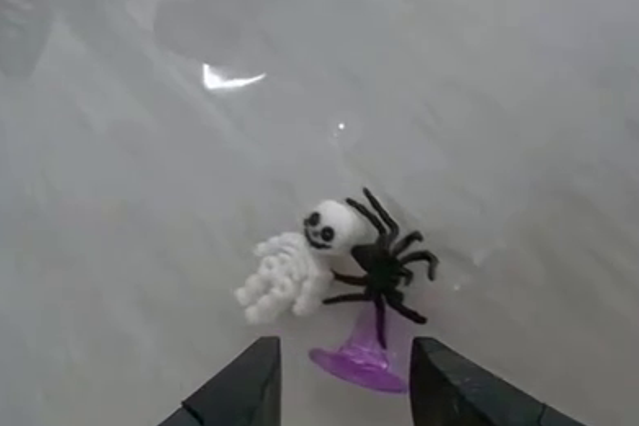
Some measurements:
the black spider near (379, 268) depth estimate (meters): 0.117
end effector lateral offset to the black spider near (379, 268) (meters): 0.005 to the right
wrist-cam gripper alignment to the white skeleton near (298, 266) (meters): 0.013 to the left, 0.016 up
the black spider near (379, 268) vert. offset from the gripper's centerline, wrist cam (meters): 0.017 up
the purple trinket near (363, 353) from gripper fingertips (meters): 0.013
